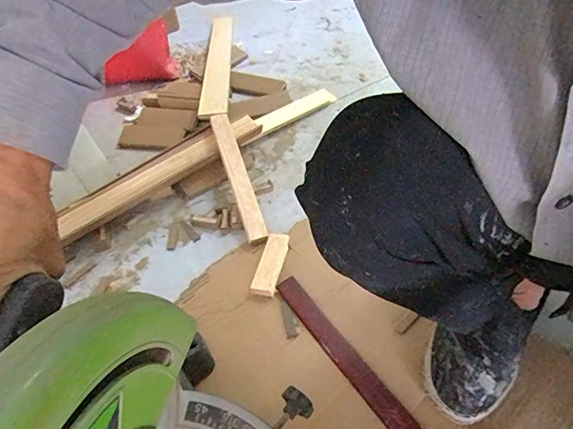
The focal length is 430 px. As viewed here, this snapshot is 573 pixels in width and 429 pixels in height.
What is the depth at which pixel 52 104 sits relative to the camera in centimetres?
30.6

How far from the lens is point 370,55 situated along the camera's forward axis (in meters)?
1.055

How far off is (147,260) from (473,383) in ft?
1.648

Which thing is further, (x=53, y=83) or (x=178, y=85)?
(x=178, y=85)

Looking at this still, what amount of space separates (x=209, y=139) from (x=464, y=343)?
0.545 m

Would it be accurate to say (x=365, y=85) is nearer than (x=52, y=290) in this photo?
No

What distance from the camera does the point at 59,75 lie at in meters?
0.309

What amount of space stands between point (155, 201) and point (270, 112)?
0.980ft

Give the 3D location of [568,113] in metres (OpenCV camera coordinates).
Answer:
(0.138, -0.050, 0.208)

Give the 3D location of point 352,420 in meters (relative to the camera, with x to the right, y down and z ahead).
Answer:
(0.080, 0.248, 0.514)

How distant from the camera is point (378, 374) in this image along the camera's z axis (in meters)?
0.550

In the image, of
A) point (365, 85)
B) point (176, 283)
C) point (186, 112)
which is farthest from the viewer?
point (365, 85)

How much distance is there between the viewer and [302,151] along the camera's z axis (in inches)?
33.62

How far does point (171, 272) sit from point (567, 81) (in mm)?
587

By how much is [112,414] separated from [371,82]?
0.913 m

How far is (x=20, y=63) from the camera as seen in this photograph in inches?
11.68

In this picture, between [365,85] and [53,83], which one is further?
[365,85]

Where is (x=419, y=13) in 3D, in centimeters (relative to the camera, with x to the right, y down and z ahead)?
(7.2, -10.8, 23.0)

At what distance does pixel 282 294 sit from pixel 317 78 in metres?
0.595

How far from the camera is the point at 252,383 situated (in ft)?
1.807

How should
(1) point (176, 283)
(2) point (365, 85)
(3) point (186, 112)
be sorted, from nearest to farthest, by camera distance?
(1) point (176, 283)
(3) point (186, 112)
(2) point (365, 85)

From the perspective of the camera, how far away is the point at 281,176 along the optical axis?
80.8cm

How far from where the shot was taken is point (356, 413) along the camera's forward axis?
0.519 m
